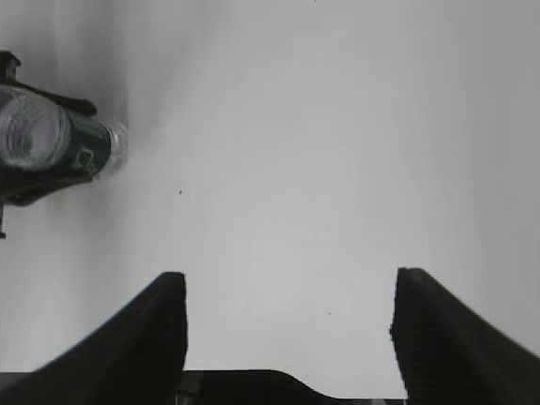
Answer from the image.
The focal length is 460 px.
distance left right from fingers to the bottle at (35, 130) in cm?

17.5 centimeters to the left

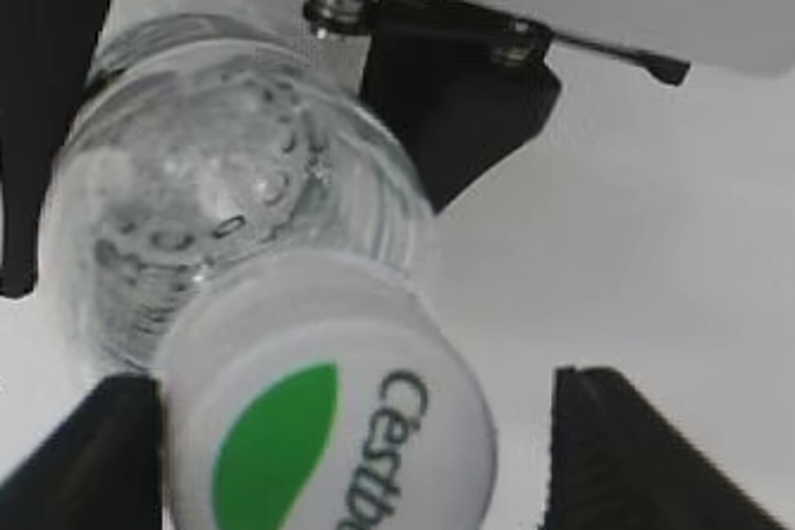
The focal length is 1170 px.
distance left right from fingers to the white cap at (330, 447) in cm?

0.3 centimeters to the left

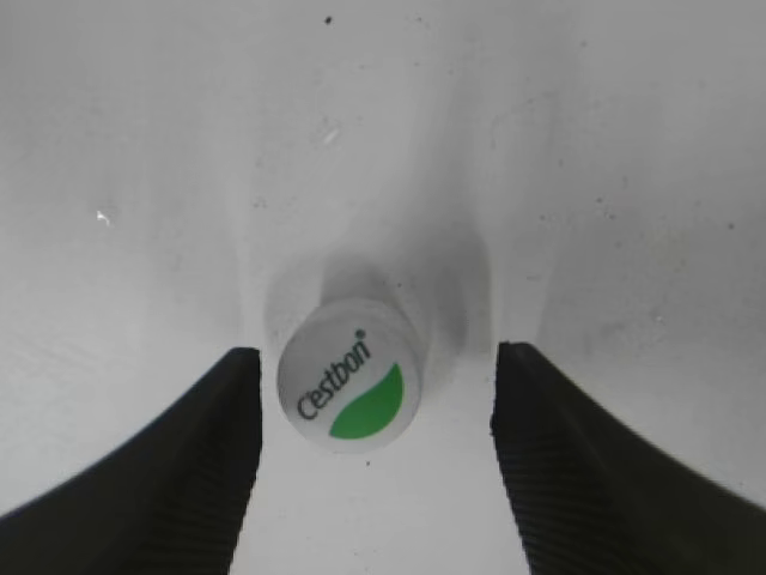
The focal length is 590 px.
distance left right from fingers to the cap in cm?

0.6 centimeters to the left

